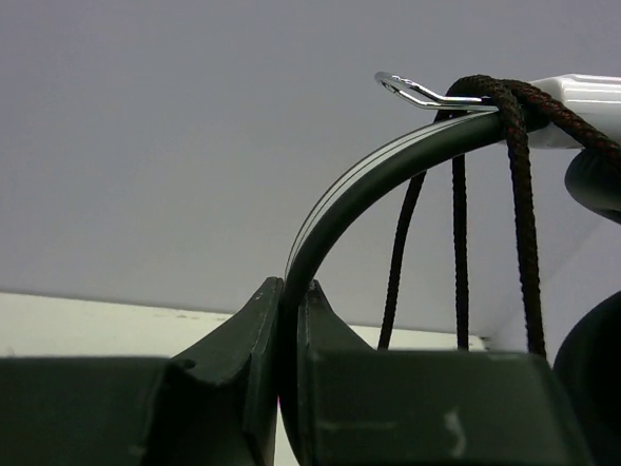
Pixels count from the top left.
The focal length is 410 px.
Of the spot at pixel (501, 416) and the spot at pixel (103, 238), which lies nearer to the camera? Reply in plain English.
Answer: The spot at pixel (501, 416), by the look of it.
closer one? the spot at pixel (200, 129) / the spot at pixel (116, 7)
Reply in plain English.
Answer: The spot at pixel (116, 7) is nearer.
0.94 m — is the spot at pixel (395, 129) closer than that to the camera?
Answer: yes
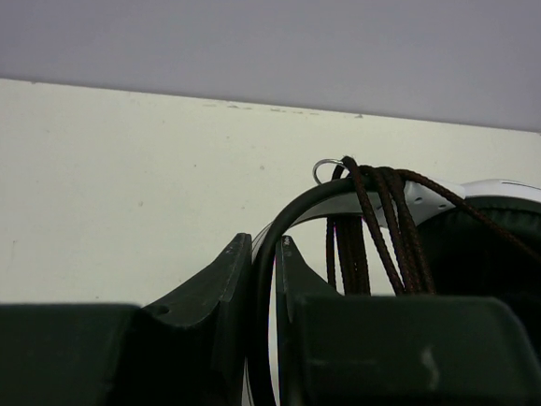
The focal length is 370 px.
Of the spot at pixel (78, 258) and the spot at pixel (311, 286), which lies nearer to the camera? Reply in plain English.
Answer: The spot at pixel (311, 286), by the look of it.
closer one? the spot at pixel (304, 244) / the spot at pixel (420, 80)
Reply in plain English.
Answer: The spot at pixel (304, 244) is nearer.
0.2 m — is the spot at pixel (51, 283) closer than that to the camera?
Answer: no
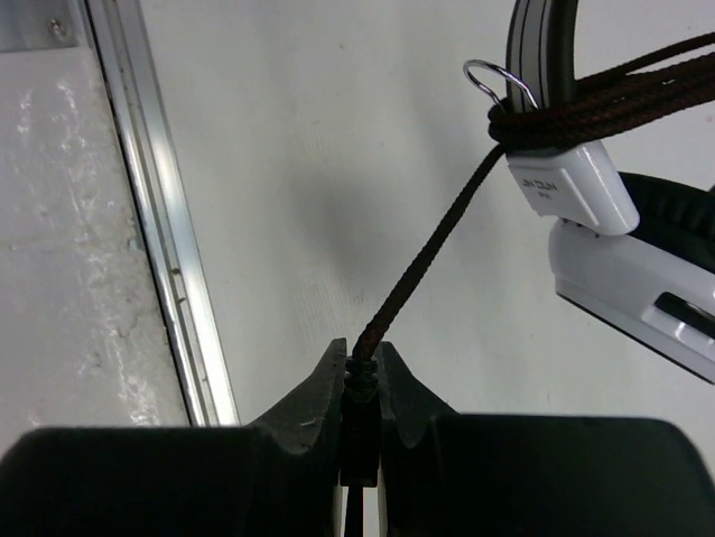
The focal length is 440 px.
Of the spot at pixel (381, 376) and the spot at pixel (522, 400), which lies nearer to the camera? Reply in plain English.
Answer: The spot at pixel (381, 376), by the look of it.
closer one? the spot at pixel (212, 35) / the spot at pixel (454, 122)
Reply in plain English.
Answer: The spot at pixel (212, 35) is nearer.
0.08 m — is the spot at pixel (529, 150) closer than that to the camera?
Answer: no
